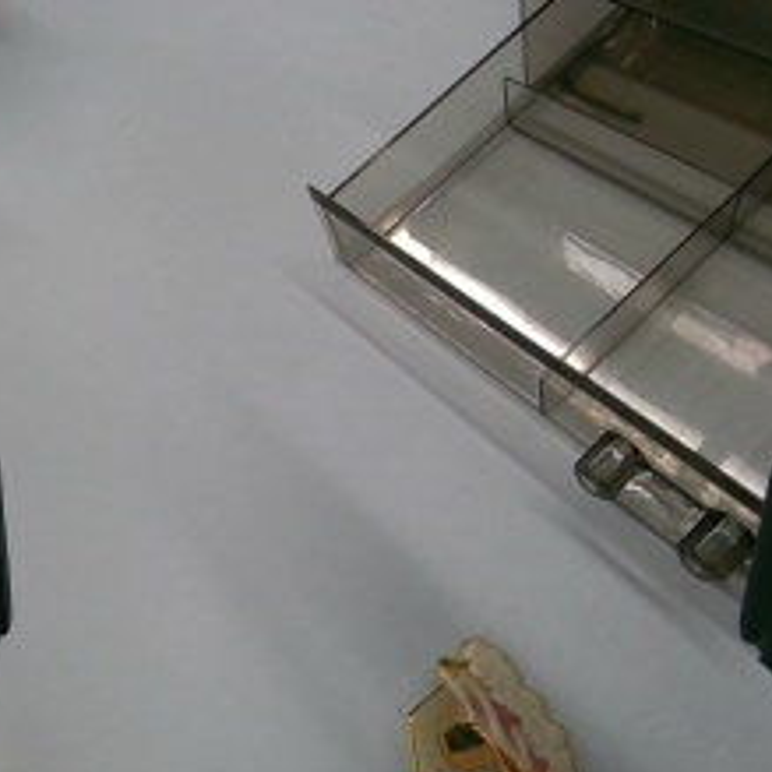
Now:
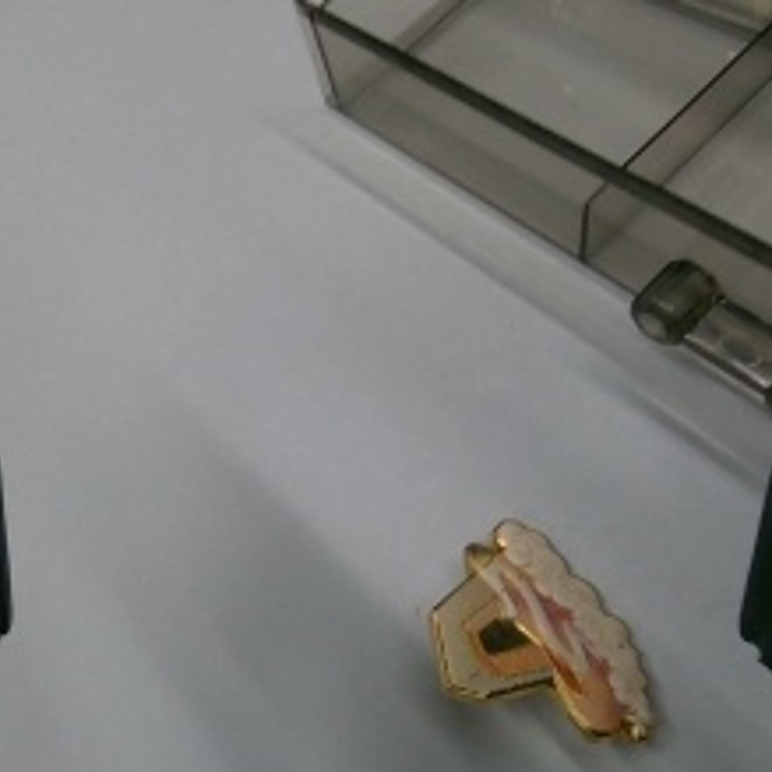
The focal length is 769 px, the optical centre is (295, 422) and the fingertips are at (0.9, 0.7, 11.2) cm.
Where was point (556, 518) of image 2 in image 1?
[513, 637]
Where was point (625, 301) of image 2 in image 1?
[575, 454]
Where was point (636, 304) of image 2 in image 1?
[577, 466]
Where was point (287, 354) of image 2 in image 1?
[295, 480]
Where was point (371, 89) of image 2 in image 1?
[371, 260]
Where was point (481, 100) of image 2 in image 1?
[451, 289]
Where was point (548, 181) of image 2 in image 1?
[513, 352]
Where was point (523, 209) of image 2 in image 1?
[496, 367]
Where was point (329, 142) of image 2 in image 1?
[338, 294]
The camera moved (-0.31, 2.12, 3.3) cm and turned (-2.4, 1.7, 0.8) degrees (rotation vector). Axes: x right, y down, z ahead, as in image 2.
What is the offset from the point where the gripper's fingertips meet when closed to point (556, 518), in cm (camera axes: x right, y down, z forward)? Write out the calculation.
In image 1: (513, 637)
Lens distortion: small
Corrected for the turn = (513, 637) rotated by (2.4, -1.7, -0.8) degrees = (489, 598)
Shift in y = 598 − 518 = 80 px
Pixels from centre = 598 − 422 = 176 px
Depth = (focal length × move down − pixels from centre × move ahead) ÷ shift = (769 × 2.12 − 176 × 3.3) ÷ 80 = (1630.28 − 580.8) ÷ 80 = 1049.48 ÷ 80 = 13.1 cm
Right of the camera = (x − centre x) × depth ÷ focal length = (556 − 295) × 13.1 ÷ 769 = 4.4 cm
Down from the camera = (y − centre y) × depth ÷ focal length = (518 − 422) × 13.1 ÷ 769 = 1.6 cm
From the fingertips = (right, down, depth) − fingertips = (4.4, 1.6, 13.1) − (0.9, 0.7, 11.2) = (3.5, 0.9, 1.9) cm
Between the fingers? maybe
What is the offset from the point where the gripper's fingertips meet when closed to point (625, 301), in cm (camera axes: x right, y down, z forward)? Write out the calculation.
In image 1: (575, 454)
Lens distortion: small
Corrected for the turn = (575, 454) rotated by (2.4, -1.7, -0.8) degrees = (549, 418)
Shift in y = 418 − 301 = 117 px
Pixels from centre = 418 − 422 = -4 px
Depth = (focal length × move down − pixels from centre × move ahead) ÷ shift = (769 × 2.12 − (-4) × 3.3) ÷ 117 = (1630.28 − (-13.2)) ÷ 117 = 1643.48 ÷ 117 = 14.0 cm
Right of the camera = (x − centre x) × depth ÷ focal length = (625 − 295) × 14.0 ÷ 769 = 6.0 cm
Down from the camera = (y − centre y) × depth ÷ focal length = (301 − 422) × 14.0 ÷ 769 = -2.2 cm
From the fingertips = (right, down, depth) − fingertips = (6.0, -2.2, 14.0) − (0.9, 0.7, 11.2) = (5.1, -2.9, 2.8) cm
Between the fingers? no
